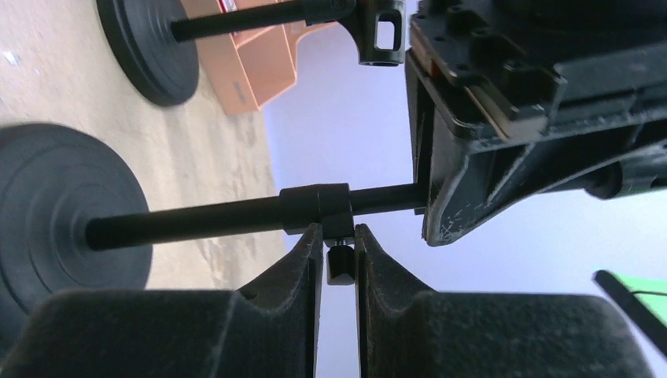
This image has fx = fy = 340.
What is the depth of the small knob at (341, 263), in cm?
14.4
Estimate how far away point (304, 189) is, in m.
0.148
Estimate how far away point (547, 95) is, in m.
0.082
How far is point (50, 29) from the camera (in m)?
0.162
